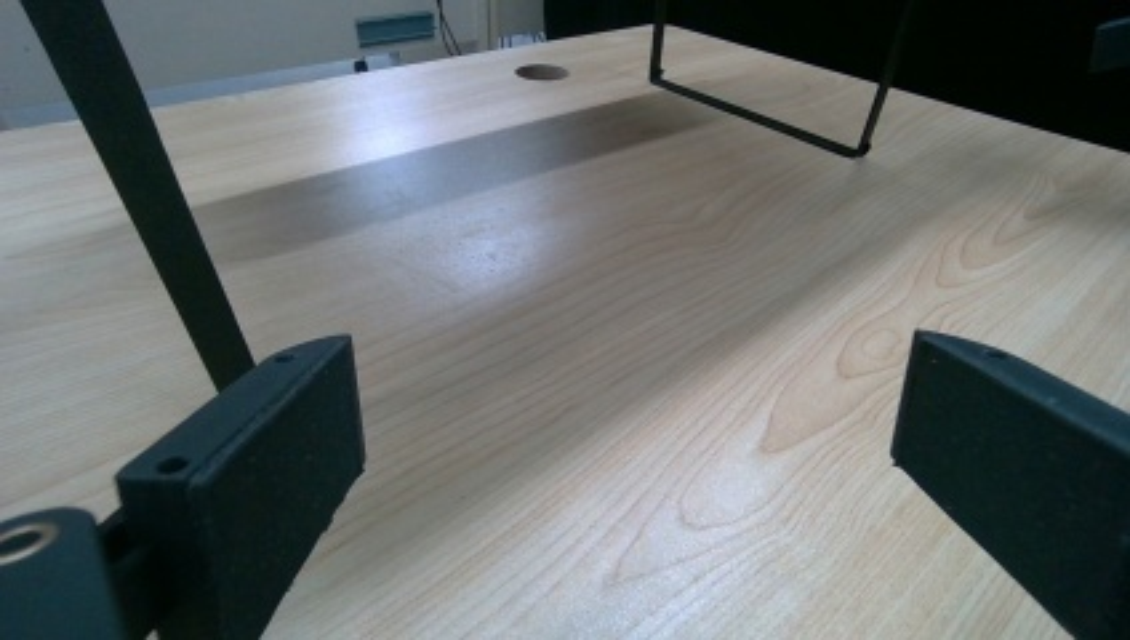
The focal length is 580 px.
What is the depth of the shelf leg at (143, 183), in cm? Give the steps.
Physical size ≈ 1.0 cm
Edge pixels: (120, 195), (172, 169)
Size in the image = √((172 - 120)² + (195 - 169)²) = 58 px
Distance from the camera = focal length · physical size / size in the image = 580 · 1.0 / 58 = 10.0 cm
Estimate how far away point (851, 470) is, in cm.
14.5
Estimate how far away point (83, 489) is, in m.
0.133
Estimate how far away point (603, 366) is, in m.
0.172
